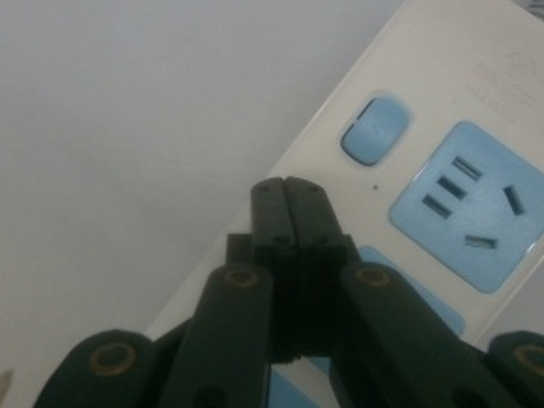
Question: From end to end, how long is the blue button near (371, 137)?
Answer: 19mm

Question: Compute the depth of the blue button near (371, 137) in camera coordinates.
Answer: 111mm

Question: For my lab report, what is the width of the blue button near (371, 137)?
Answer: 11mm

